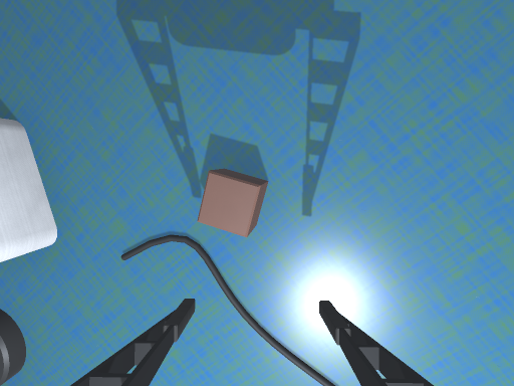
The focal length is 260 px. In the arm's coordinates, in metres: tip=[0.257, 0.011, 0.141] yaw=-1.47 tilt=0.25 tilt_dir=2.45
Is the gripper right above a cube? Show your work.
Cube: at (232, 201)
Going straight down, the gripper lands at: (273, 259)
Error right in the picture ≈ -0.026 m
Error up in the picture ≈ 0.056 m
Picture right, in the arm's axes = (cos(yaw), sin(yaw)) = (cos(-1.47), sin(-1.47)) = (0.101, -0.995)
Picture up, in the arm's axes = (-sin(yaw), cos(yaw)) = (0.995, 0.101)
Move = error right × picture right + error up × picture up = -0.026 × (0.101, -0.995) + 0.056 × (0.995, 0.101) = (0.053, 0.032) m
Target = tip + move = (0.257, 0.011) + (0.053, 0.032) = (0.310, 0.043) m
Length of the move = √(0.053² + 0.032²) = 0.062 m
Lined up (within 0.02 m)? 0.062 ≥ 0.02, so no
